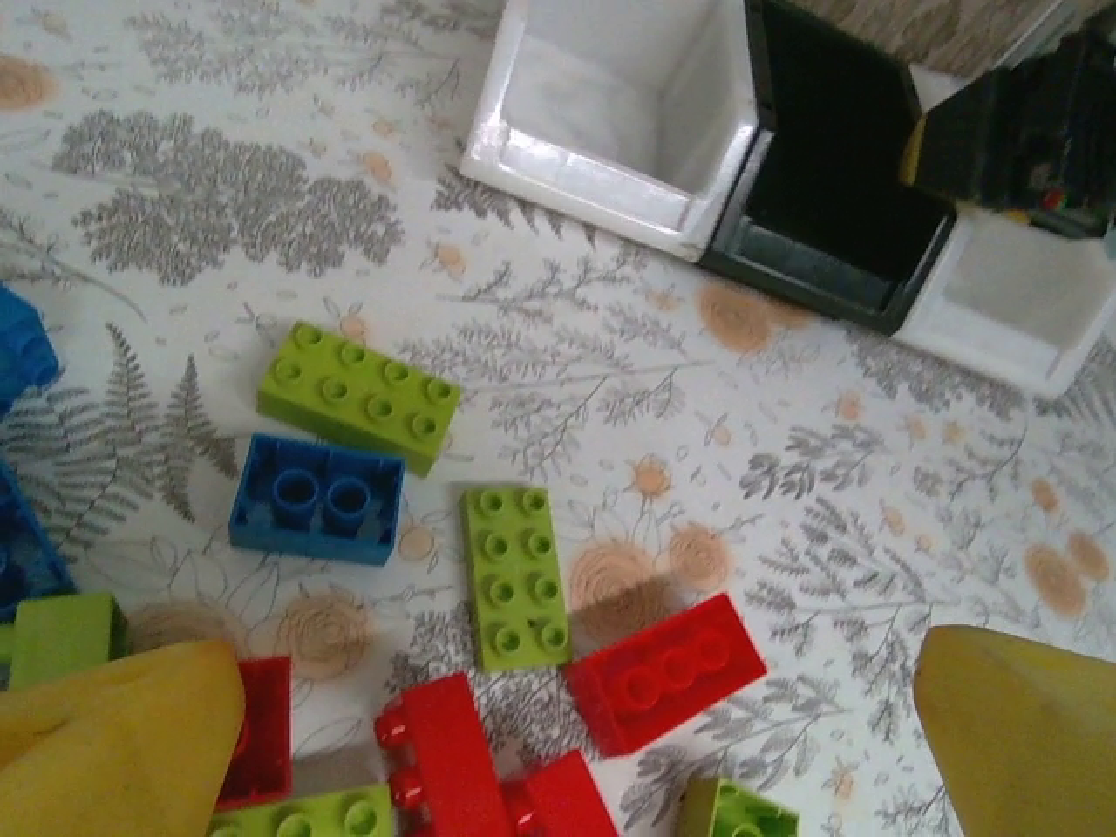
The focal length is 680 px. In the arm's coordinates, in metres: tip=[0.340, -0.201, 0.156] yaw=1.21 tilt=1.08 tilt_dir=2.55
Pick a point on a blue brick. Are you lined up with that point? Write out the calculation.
Blue brick: at (319, 497)
Going straight down, the gripper lands at: (420, 759)
Gap right in the picture ~ -0.037 m
Gap up in the picture ~ 0.078 m
Picture right, in the arm's axes = (cos(yaw), sin(yaw)) = (cos(1.21), sin(1.21)) = (0.353, 0.936)
Picture up, in the arm's axes = (-sin(yaw), cos(yaw)) = (-0.936, 0.353)
Move = gap right * picture right + gap up * picture up = -0.037 * (0.353, 0.936) + 0.078 * (-0.936, 0.353) = (-0.086, -0.007) m
Goal = tip + move = (0.340, -0.201) + (-0.086, -0.007) = (0.254, -0.208) m
Length of the move = sqrt((-0.086)**2 + (-0.007)**2) = 0.086 m
Lined up (within 0.02 m)? 0.086 >= 0.02, so no
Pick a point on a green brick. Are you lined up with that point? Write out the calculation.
Green brick: at (358, 396)
Going straight down, the gripper lands at: (420, 759)
Gap right in the picture ~ -0.031 m
Gap up in the picture ~ 0.113 m
Picture right, in the arm's axes = (cos(yaw), sin(yaw)) = (cos(1.21), sin(1.21)) = (0.353, 0.936)
Picture up, in the arm's axes = (-sin(yaw), cos(yaw)) = (-0.936, 0.353)
Move = gap right * picture right + gap up * picture up = -0.031 * (0.353, 0.936) + 0.113 * (-0.936, 0.353) = (-0.117, 0.011) m
Goal = tip + move = (0.340, -0.201) + (-0.117, 0.011) = (0.223, -0.190) m
Length of the move = sqrt((-0.117)**2 + 0.011**2) = 0.118 m
Lined up (within 0.02 m)? 0.118 >= 0.02, so no
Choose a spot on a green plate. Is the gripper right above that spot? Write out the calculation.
Green plate: at (515, 574)
Going straight down, the gripper lands at: (420, 759)
Gap right in the picture ~ 0.031 m
Gap up in the picture ~ 0.062 m
Picture right, in the arm's axes = (cos(yaw), sin(yaw)) = (cos(1.21), sin(1.21)) = (0.353, 0.936)
Picture up, in the arm's axes = (-sin(yaw), cos(yaw)) = (-0.936, 0.353)
Move = gap right * picture right + gap up * picture up = 0.031 * (0.353, 0.936) + 0.062 * (-0.936, 0.353) = (-0.047, 0.051) m
Goal = tip + move = (0.340, -0.201) + (-0.047, 0.051) = (0.293, -0.150) m
Length of the move = sqrt((-0.047)**2 + 0.051**2) = 0.069 m
Lined up (within 0.02 m)? 0.069 >= 0.02, so no
